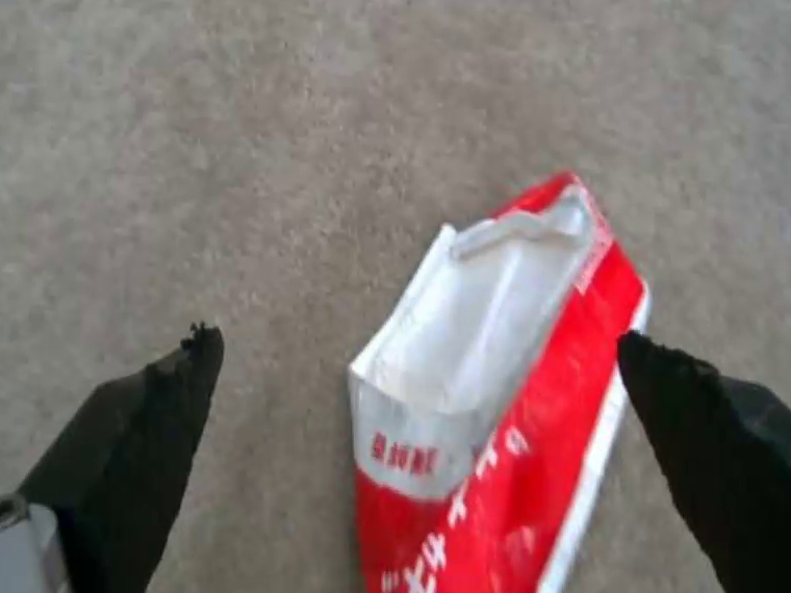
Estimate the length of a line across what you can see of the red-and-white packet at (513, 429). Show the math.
True size ≈ 10.2 cm
Opposite edges: (349, 376), (608, 460)
Size in pixels = √((608 − 349)² + (460 − 376)²) = 272 px
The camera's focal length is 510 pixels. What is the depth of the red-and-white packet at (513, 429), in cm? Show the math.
Depth = focal length × true size / size in pixels = 510 × 10.2 / 272 = 19.1 cm
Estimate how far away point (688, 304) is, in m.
0.236
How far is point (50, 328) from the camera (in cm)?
17.6
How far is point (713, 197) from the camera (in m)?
0.255
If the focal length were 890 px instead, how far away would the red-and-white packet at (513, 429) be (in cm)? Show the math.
Depth = focal length × true size / size in pixels = 890 × 10.2 / 272 = 33.4 cm
